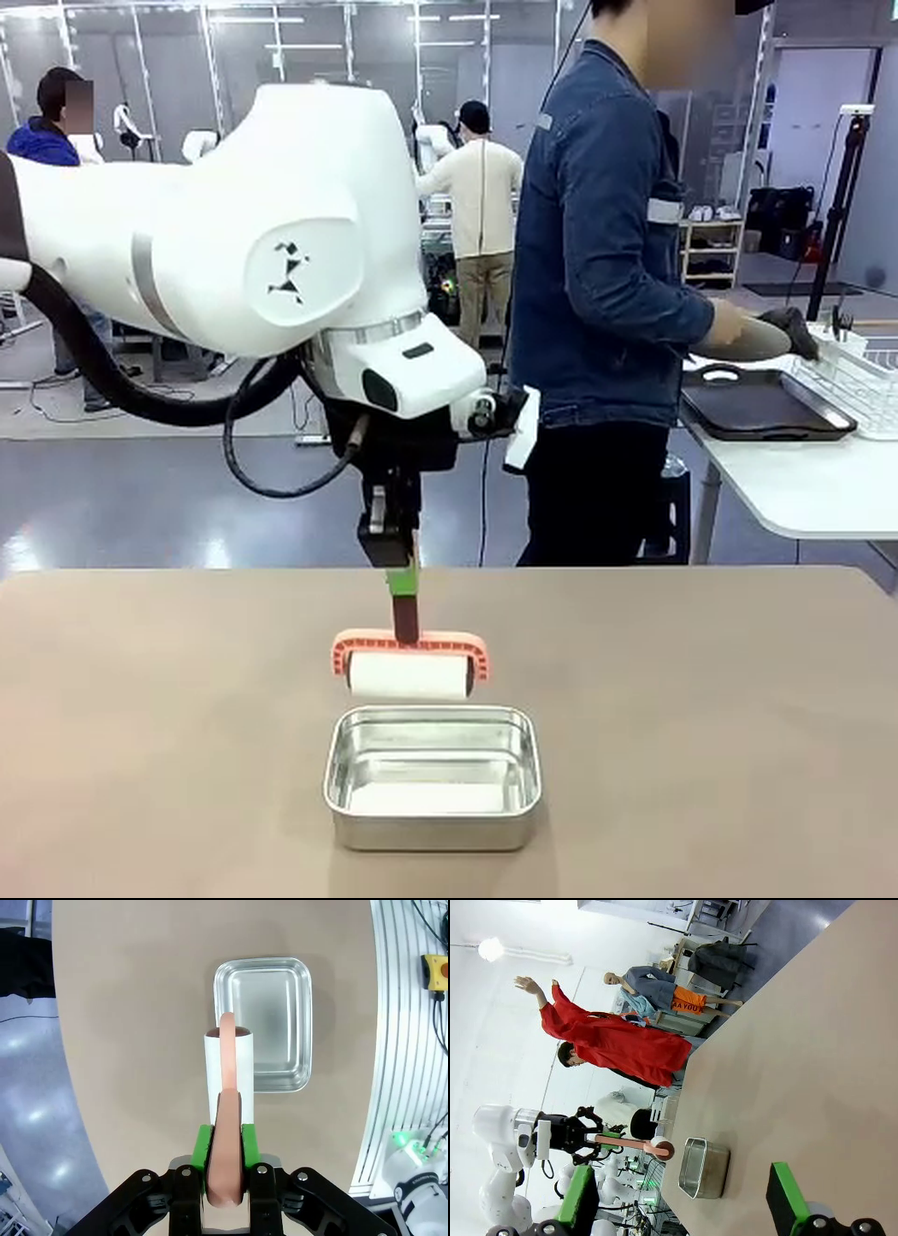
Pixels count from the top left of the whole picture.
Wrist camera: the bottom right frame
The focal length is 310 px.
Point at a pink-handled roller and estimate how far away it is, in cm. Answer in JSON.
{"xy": [654, 1147], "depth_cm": 64.5}
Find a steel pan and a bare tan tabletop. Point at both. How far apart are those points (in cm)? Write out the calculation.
Steel pan: at (703, 1169), depth ≈ 57.8 cm
Bare tan tabletop: at (841, 1051), depth ≈ 34.3 cm
Gap in the image plane ≈ 25.4 cm
Depth gap = 57.8 - 34.3 = 23.5 cm
Total distance = √(gap in the image plane² + depth gap²) = √(25.4² + 23.5²) = 34.6 cm
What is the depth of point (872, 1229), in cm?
8.7
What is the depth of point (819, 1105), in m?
0.365
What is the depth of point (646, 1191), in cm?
236.1
